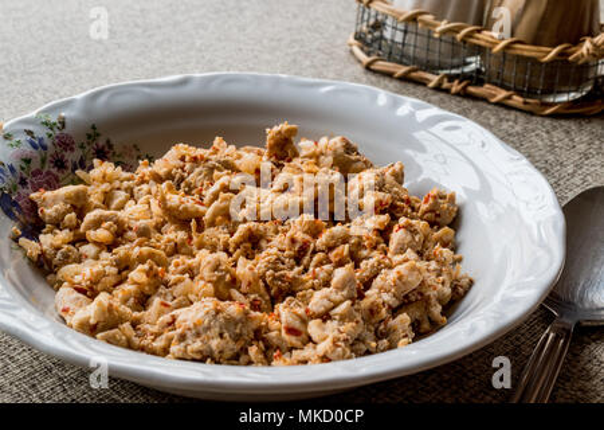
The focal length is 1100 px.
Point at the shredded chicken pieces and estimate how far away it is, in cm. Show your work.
Location: (248, 264)
Edge pixels: (19, 243), (458, 264)
Size in the image = sqrt((458 - 19)^2 + (264 - 243)^2) = 440 px
Real size ≈ 16.5 cm
Distance = focal length * real size / size in the image = 1100 * 16.5 / 440 = 41.2 cm
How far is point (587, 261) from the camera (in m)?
0.445
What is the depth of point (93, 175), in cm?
46.7
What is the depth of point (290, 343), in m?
0.376
